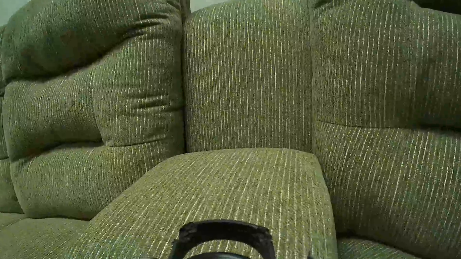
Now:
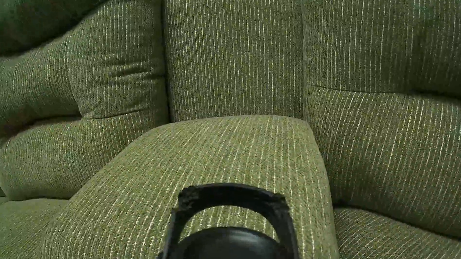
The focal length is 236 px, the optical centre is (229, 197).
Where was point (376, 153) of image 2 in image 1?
[381, 186]
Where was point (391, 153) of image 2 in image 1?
[396, 186]
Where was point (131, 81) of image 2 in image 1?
[151, 113]
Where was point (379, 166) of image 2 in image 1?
[385, 198]
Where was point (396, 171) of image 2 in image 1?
[402, 203]
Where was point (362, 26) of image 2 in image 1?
[367, 66]
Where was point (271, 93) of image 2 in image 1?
[281, 126]
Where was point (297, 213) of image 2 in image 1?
[299, 243]
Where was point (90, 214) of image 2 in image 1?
[108, 236]
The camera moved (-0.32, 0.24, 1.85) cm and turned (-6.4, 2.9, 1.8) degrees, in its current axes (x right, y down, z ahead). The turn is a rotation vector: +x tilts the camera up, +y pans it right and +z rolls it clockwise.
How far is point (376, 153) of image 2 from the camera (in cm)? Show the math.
In image 1: (381, 186)
Lens distortion: too large to triangulate
Depth by eye ≈ 35.2 cm
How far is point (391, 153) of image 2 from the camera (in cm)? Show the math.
In image 1: (396, 186)
Lens distortion: too large to triangulate
Depth by eye ≈ 34.0 cm
